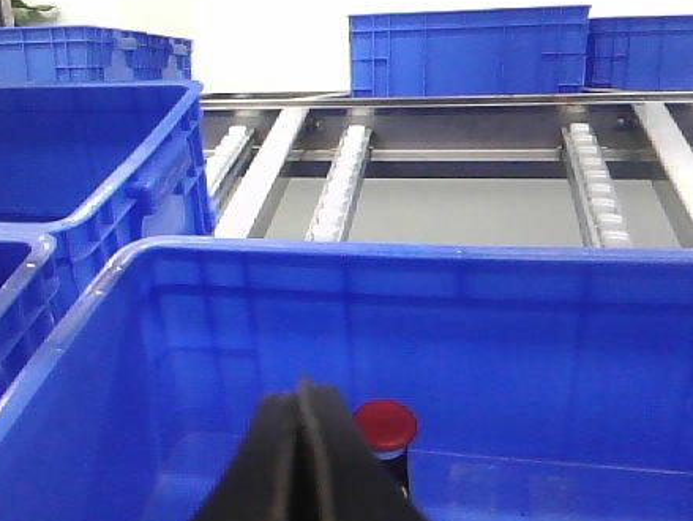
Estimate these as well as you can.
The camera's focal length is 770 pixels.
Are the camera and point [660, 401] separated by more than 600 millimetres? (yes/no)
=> no
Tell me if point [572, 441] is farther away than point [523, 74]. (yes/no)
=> no
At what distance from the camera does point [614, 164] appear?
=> Depth: 1028 millimetres.
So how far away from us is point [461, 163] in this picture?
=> Approximately 1072 millimetres.
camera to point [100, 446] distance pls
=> About 433 millimetres from the camera.
